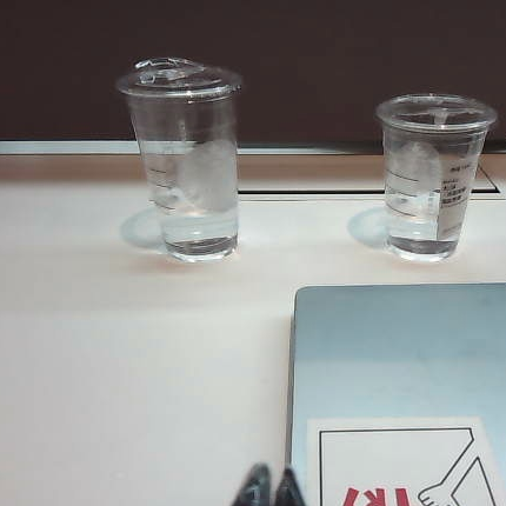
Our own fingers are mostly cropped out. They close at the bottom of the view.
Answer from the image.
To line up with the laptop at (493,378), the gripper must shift right.
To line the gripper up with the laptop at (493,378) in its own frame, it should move 105 mm to the right and 124 mm down.
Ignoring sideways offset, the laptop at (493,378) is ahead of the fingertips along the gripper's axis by 179 mm.
